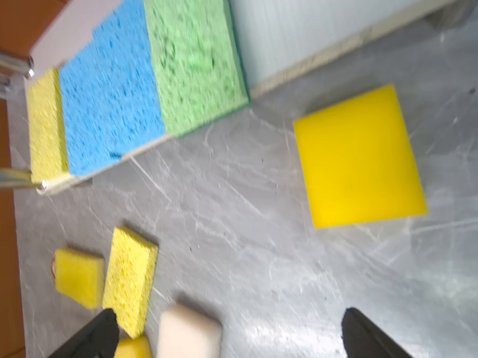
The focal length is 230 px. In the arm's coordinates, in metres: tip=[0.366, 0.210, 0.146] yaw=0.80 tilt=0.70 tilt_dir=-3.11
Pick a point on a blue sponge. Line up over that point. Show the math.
Blue sponge: pixel (111, 103)
Spot straight below the gripper: (302, 247)
Gap right in the picture ≈ -0.158 m
Gap up in the picture ≈ 0.127 m
Picture right, in the arm's axes = (cos(yaw), sin(yaw)) = (cos(0.80), sin(0.80)) = (0.697, 0.717)
Picture up, in the arm's axes = (-sin(yaw), cos(yaw)) = (-0.717, 0.697)
Move = gap right × picture right + gap up × picture up = -0.158 × (0.697, 0.717) + 0.127 × (-0.717, 0.697) = (-0.201, -0.025) m
Goal = tip + move = (0.366, 0.210) + (-0.201, -0.025) = (0.165, 0.185) m
Distance to move = √((-0.201)² + (-0.025)²) = 0.203 m
Already lined up (within 0.02 m)? 0.203 ≥ 0.02, so no
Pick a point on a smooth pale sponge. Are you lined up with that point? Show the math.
Smooth pale sponge: pixel (190, 333)
Spot straight below the gripper: (302, 247)
Gap right in the picture ≈ -0.110 m
Gap up in the picture ≈ -0.093 m
Picture right, in the arm's axes = (cos(yaw), sin(yaw)) = (cos(0.80), sin(0.80)) = (0.697, 0.717)
Picture up, in the arm's axes = (-sin(yaw), cos(yaw)) = (-0.717, 0.697)
Move = gap right × picture right + gap up × picture up = -0.110 × (0.697, 0.717) + (-0.093) × (-0.717, 0.697) = (-0.010, -0.144) m
Goal = tip + move = (0.366, 0.210) + (-0.010, -0.144) = (0.356, 0.066) m
Distance to move = √((-0.010)² + (-0.144)²) = 0.144 m
Lined up (within 0.02 m)? 0.144 ≥ 0.02, so no
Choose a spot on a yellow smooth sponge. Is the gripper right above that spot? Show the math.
Yellow smooth sponge: pixel (79, 267)
Spot straight below the gripper: (302, 247)
Gap right in the picture ≈ -0.338 m
Gap up in the picture ≈ -0.065 m
Picture right, in the arm's axes = (cos(yaw), sin(yaw)) = (cos(0.80), sin(0.80)) = (0.697, 0.717)
Picture up, in the arm's axes = (-sin(yaw), cos(yaw)) = (-0.717, 0.697)
Move = gap right × picture right + gap up × picture up = -0.338 × (0.697, 0.717) + (-0.065) × (-0.717, 0.697) = (-0.189, -0.288) m
Goal = tip + move = (0.366, 0.210) + (-0.189, -0.288) = (0.177, -0.078) m
Distance to move = √((-0.189)² + (-0.288)²) = 0.344 m
Lined up (within 0.02 m)? 0.344 ≥ 0.02, so no
